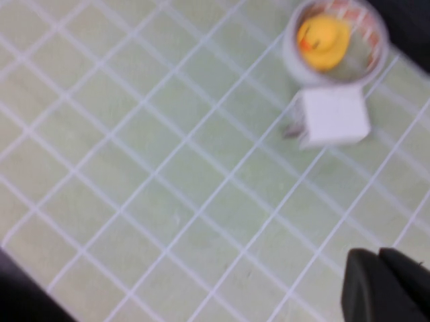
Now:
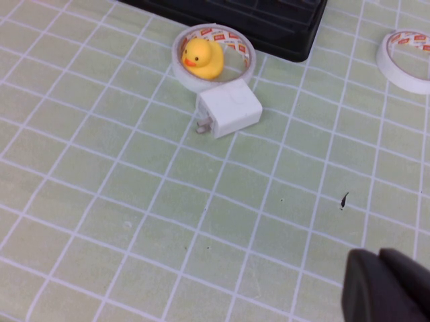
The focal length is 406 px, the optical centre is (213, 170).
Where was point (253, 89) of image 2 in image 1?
[366, 96]
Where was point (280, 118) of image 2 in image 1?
[383, 145]
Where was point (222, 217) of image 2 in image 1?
[276, 244]
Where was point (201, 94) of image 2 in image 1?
[304, 92]
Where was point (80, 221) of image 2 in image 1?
[129, 198]
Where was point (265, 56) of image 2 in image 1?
[397, 55]
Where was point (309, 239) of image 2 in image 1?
hidden
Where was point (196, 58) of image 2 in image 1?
[316, 43]
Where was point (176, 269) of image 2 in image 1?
[209, 286]
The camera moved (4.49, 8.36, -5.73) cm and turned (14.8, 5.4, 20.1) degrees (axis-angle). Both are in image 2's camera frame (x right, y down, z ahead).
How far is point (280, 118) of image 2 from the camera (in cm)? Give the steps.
Match in image 1: (383, 145)
Lens distortion: small
With the camera's turn undone = (383, 145) rotated by (-14.8, -5.4, -20.1) degrees = (340, 199)
Parallax in y = 199 - 118 = 81 px
Pixels from centre = 199 - 170 = 29 px
Depth = (focal length × move down - pixels from centre × move ahead) / parallax = (406 × 8.36 - 29 × (-5.73)) / 81 = (3394.16 - (-166.17)) / 81 = 3560.33 / 81 = 44.0 cm
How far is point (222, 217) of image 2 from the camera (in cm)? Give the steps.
Match in image 1: (276, 244)
Lens distortion: small
With the camera's turn undone = (276, 244) rotated by (-14.8, -5.4, -20.1) degrees = (283, 334)
Parallax in y = 334 - 217 = 117 px
Pixels from centre = 334 - 170 = 164 px
Depth = (focal length × move down - pixels from centre × move ahead) / parallax = (406 × 8.36 - 164 × (-5.73)) / 117 = (3394.16 - (-939.72)) / 117 = 4333.88 / 117 = 37.0 cm
